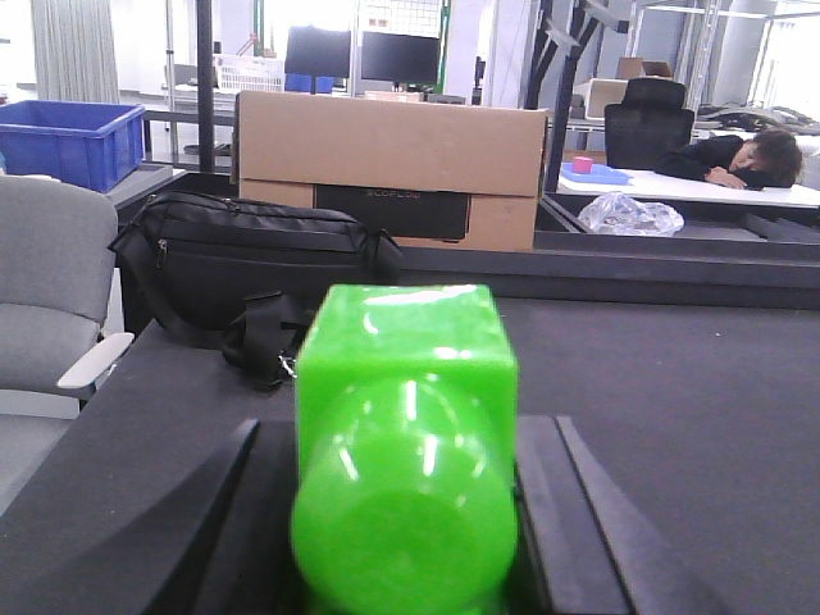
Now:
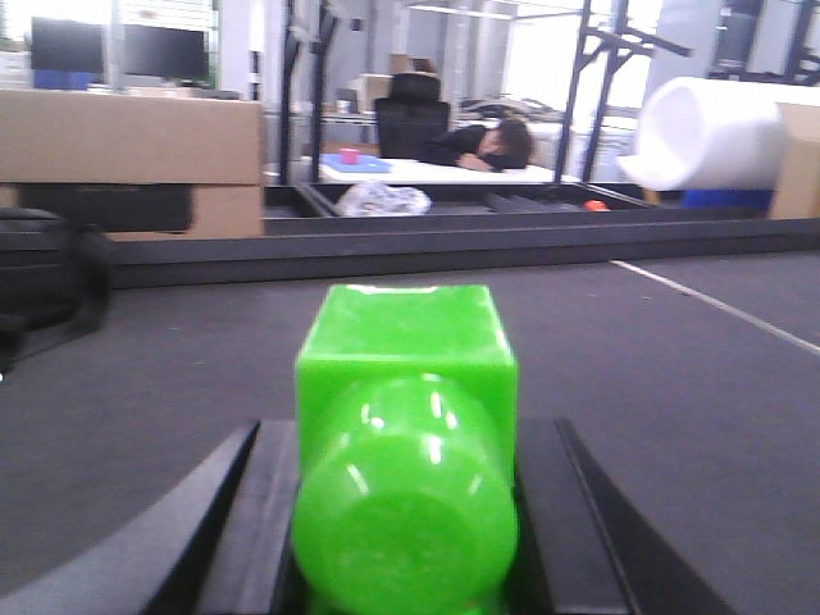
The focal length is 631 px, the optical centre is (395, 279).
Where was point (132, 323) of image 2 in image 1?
hidden
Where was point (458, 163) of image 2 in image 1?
[704, 177]
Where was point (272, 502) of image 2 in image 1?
moved
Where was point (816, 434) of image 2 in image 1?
out of view
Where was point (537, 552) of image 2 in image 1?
on the gripper
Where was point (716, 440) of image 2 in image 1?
out of view
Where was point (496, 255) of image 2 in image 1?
[787, 291]
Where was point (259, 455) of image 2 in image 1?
on the gripper
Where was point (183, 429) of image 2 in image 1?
hidden
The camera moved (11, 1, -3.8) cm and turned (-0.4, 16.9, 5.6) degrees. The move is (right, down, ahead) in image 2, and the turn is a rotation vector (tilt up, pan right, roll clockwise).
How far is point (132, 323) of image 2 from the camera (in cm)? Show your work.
Match in image 1: hidden, so can't triangulate
Estimated depth ≈ 86.1 cm
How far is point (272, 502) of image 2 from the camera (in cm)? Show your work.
Match in image 1: it moved, so can't triangulate
Estimated depth ≈ 9.5 cm
